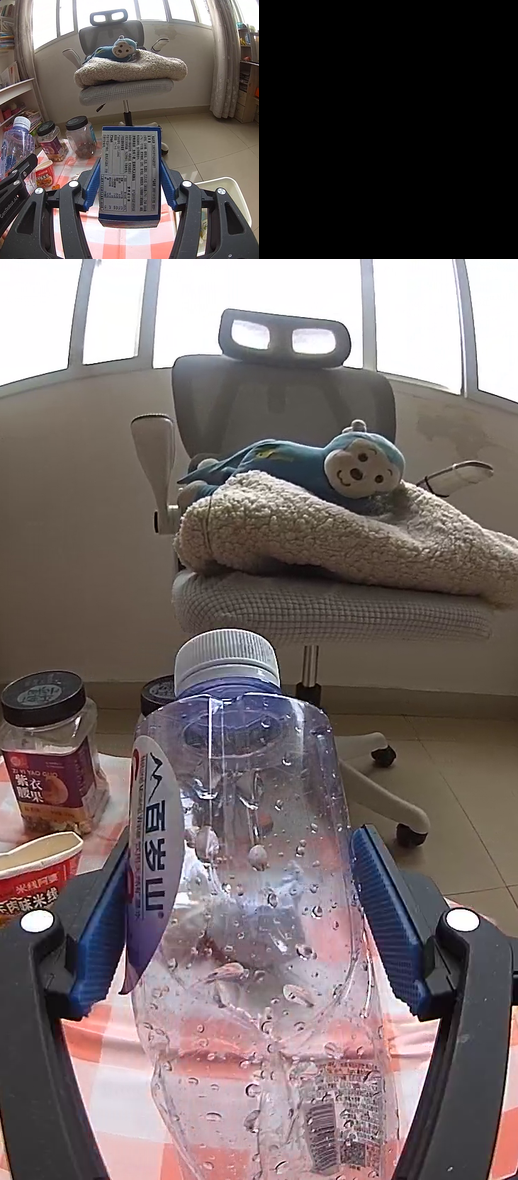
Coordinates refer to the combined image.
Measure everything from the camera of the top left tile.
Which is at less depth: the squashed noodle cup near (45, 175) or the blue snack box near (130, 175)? Going with the blue snack box.
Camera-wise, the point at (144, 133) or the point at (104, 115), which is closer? Should be the point at (144, 133).
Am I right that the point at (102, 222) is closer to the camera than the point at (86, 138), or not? Yep
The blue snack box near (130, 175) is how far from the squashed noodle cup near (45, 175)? Straight line: 404 mm.
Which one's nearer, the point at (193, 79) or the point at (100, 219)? The point at (100, 219), it seems.
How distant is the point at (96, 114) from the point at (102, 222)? My estimate is 1333 mm.
